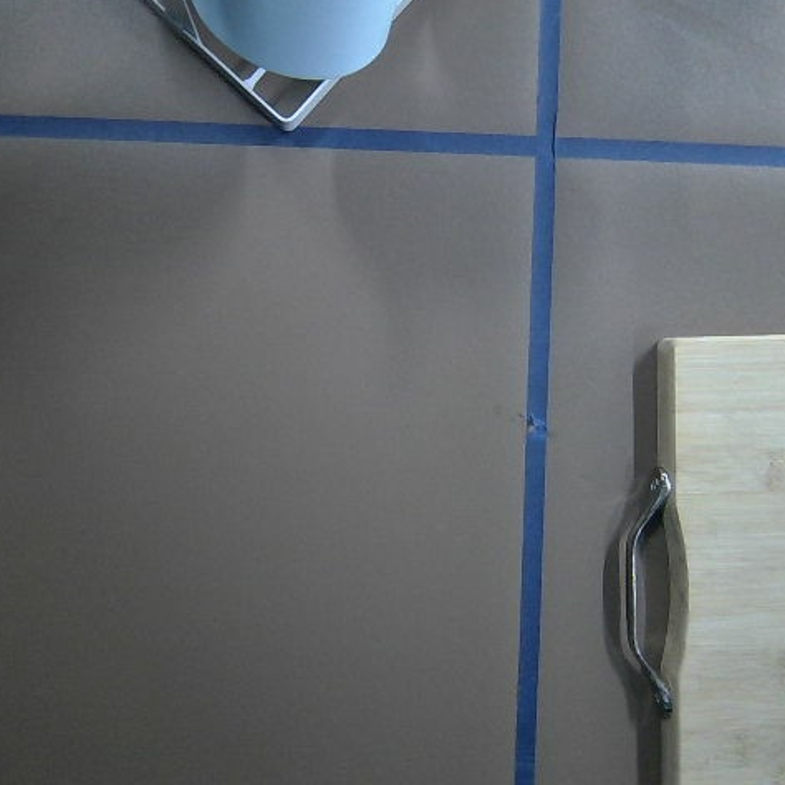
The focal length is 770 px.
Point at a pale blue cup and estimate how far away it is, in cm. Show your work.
Position in the image: (292, 32)
Endpoints: (214, 34), (386, 34)
Apparent size = 386 - 214 = 172 px
Physical size ≈ 5.9 cm
Distance from the camera = focal length · physical size / apparent size = 770 · 5.9 / 172 = 26.4 cm
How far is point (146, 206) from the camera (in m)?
0.359
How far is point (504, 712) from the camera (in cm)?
37.0
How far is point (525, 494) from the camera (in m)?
0.369
